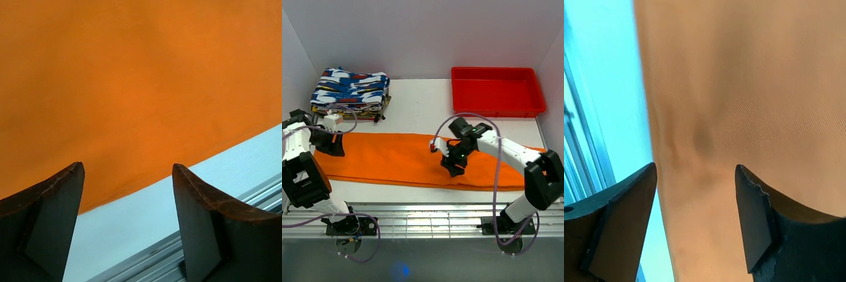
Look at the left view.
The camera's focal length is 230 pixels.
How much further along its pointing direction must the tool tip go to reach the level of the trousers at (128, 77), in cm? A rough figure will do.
10 cm
